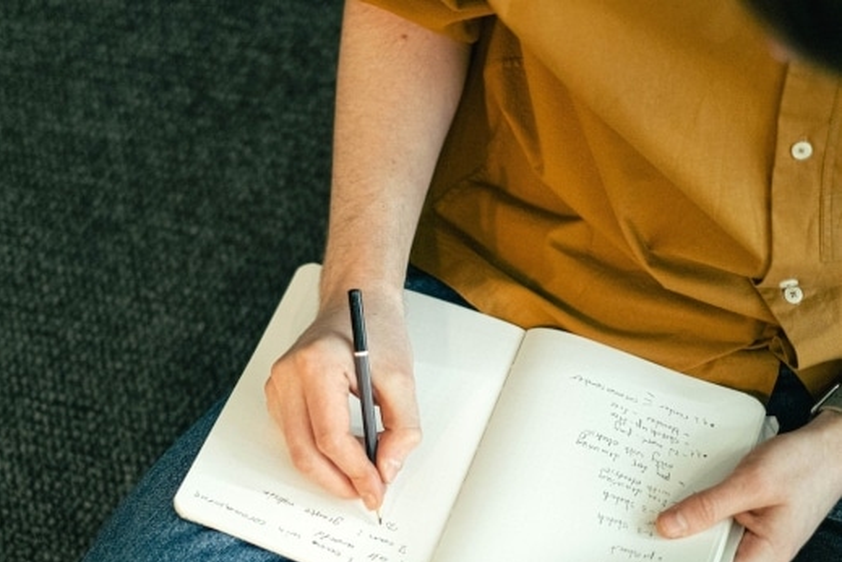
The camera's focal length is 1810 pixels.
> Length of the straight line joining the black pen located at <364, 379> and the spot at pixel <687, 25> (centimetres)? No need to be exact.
25
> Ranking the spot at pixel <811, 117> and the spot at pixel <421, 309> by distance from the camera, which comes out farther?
spot at pixel <421, 309>
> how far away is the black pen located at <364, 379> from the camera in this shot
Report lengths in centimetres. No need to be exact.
99
